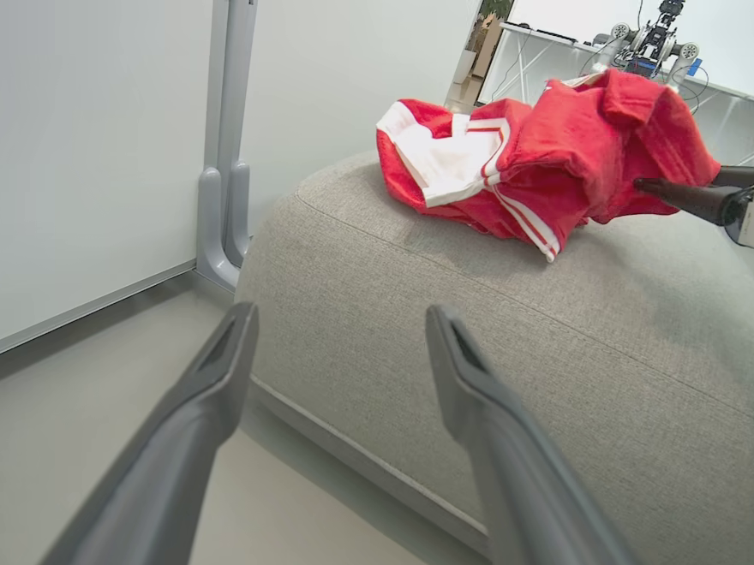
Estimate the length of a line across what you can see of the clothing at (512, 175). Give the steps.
Real size ≈ 25.0 cm
Edges: (390, 193), (704, 147)
Size in pixels = √((704 - 390)² + (193 - 147)²) = 317 px
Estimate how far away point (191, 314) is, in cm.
70.5
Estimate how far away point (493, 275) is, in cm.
34.5
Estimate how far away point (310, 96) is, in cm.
77.0
